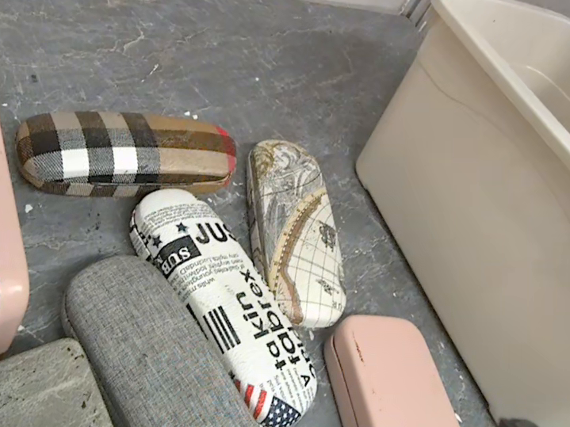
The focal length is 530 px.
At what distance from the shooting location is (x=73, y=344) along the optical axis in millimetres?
266

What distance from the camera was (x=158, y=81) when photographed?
1.552 feet

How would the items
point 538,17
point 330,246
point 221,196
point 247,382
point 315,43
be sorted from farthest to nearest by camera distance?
point 315,43, point 538,17, point 221,196, point 330,246, point 247,382

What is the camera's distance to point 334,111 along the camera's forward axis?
57.0 centimetres

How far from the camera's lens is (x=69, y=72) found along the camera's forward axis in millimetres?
427

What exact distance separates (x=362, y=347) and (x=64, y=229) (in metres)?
0.206

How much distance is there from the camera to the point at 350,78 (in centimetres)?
63.1

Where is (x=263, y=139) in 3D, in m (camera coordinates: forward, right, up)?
(0.489, -0.022, 0.067)

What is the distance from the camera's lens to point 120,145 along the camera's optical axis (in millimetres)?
352

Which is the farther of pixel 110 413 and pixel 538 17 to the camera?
pixel 538 17

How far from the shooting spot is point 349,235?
46.1 cm

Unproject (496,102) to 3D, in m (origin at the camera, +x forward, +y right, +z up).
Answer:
(0.368, 0.142, 0.072)

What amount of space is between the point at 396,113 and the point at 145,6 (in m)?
0.284

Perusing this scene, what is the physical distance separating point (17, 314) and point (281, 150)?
0.247m

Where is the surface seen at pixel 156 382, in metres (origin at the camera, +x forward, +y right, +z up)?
(0.273, -0.066, -0.079)

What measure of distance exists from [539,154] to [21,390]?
0.320m

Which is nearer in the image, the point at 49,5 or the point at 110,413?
the point at 110,413

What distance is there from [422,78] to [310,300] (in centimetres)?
19.0

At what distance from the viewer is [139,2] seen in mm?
533

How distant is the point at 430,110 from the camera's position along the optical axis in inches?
16.58

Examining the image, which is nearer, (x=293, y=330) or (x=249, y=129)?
(x=293, y=330)

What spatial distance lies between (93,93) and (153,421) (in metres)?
0.267

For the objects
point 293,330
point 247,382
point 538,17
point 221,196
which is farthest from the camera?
point 538,17
